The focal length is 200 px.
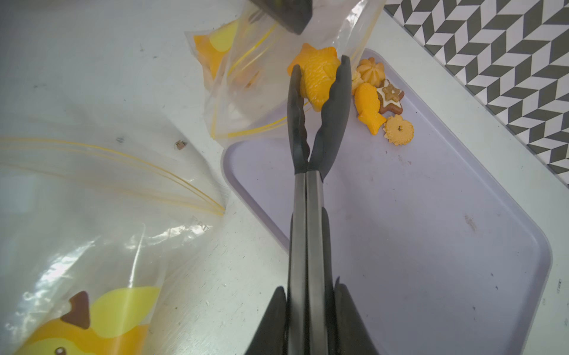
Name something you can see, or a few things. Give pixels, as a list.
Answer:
- clear resealable bag [255, 92]
- fish-shaped cookie [320, 79]

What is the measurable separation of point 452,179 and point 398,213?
0.115m

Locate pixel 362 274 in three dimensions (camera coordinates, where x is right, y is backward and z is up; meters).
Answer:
(0.081, -0.221, -0.096)

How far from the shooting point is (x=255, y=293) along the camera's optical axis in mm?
193

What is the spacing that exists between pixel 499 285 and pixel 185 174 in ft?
1.341

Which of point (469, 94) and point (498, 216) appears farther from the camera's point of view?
point (469, 94)

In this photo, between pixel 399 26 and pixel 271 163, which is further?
pixel 399 26

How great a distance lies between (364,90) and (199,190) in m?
0.225

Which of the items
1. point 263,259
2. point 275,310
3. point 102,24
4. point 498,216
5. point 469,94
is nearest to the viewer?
point 275,310

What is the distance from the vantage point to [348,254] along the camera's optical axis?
0.733 feet

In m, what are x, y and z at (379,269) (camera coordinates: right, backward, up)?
(0.102, -0.227, -0.094)

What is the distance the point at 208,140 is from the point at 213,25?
155mm

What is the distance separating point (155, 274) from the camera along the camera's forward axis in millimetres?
179

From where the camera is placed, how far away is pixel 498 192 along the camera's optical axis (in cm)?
30.5

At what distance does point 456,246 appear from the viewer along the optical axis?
260 millimetres

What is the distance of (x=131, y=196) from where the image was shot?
189 mm

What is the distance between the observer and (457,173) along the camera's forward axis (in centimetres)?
29.6

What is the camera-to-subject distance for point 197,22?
0.257 metres
